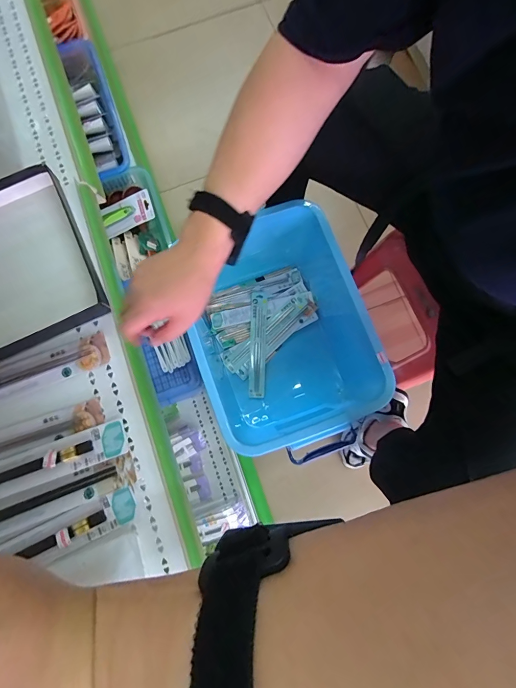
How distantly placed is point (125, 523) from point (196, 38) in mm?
1658

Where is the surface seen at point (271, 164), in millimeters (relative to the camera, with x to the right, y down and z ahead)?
(14, -192, 365)

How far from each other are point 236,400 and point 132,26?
1469 mm

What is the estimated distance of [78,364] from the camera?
17.85 inches

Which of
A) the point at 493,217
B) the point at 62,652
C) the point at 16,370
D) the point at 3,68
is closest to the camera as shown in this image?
the point at 62,652

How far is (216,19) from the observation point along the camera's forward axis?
130.5 cm

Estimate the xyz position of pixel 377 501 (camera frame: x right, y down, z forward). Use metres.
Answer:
(0.286, 0.378, 0.821)

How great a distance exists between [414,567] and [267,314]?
89.3 cm

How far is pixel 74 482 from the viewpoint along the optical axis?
0.424m

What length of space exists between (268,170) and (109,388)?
0.330 metres

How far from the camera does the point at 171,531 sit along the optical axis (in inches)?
16.12

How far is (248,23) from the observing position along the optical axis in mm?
1326

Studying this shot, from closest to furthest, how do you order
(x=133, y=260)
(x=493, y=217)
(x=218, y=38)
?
1. (x=493, y=217)
2. (x=133, y=260)
3. (x=218, y=38)

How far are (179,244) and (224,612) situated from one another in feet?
1.128

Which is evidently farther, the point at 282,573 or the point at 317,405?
the point at 317,405

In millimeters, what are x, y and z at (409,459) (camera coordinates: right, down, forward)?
(220, 168, 496)

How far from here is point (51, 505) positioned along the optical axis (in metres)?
0.419

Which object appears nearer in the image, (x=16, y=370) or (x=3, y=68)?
(x=16, y=370)

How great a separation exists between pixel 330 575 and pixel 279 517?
82.0 centimetres

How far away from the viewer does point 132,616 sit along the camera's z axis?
121 mm

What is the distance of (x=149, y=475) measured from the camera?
0.431 metres

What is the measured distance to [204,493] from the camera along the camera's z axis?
785 mm

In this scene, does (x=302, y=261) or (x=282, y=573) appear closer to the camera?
(x=282, y=573)
